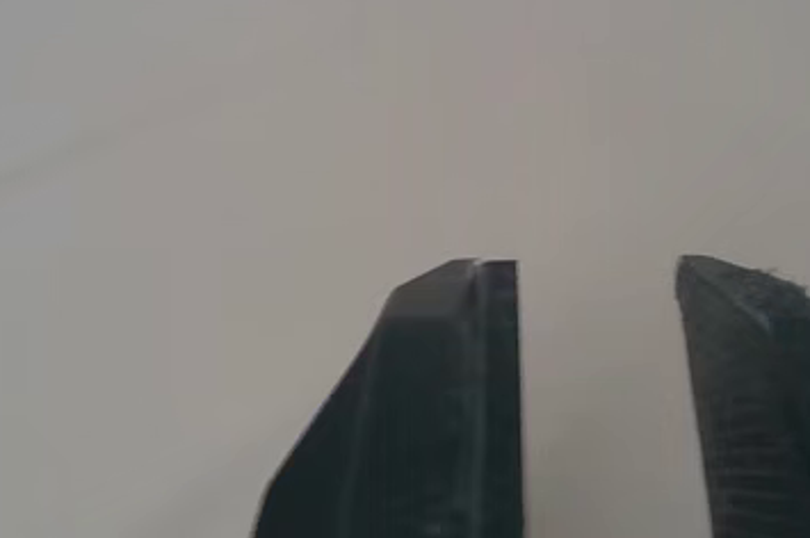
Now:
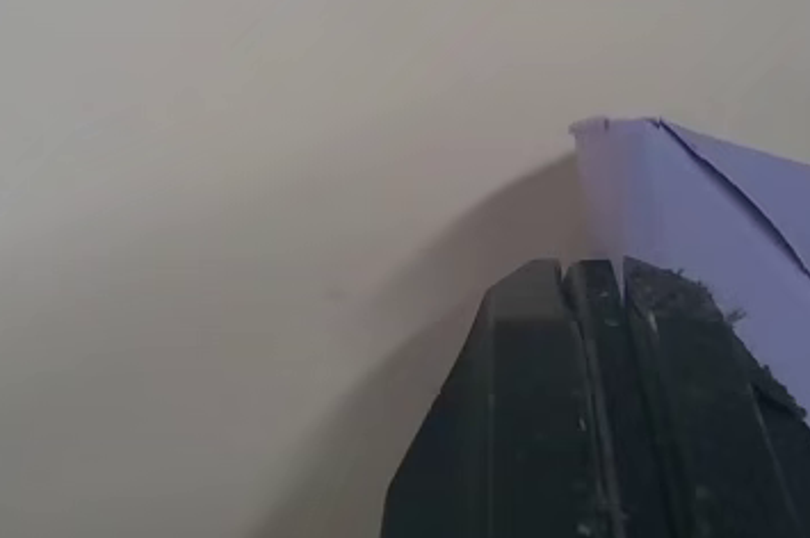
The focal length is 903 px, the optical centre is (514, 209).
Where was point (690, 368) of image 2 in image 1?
on the gripper
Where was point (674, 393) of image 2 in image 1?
on the gripper
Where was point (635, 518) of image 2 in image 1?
on the gripper
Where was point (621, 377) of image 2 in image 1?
on the gripper
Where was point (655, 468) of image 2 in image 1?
on the gripper
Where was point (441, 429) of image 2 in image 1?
on the gripper
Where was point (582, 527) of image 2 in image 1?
on the gripper
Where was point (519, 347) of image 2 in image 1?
on the gripper
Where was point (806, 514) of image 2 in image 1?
on the gripper
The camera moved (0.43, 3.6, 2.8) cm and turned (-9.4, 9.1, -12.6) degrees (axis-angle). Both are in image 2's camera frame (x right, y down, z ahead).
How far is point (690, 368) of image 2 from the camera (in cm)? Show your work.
In image 1: it moves with the camera, so can't triangulate
Depth ≈ 6.9 cm
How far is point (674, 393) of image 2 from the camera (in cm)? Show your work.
In image 1: it moves with the camera, so can't triangulate
Depth ≈ 6.6 cm
